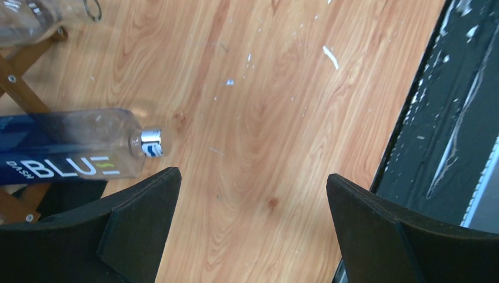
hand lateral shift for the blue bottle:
left 16.2 centimeters
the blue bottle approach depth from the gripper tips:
7.5 centimeters
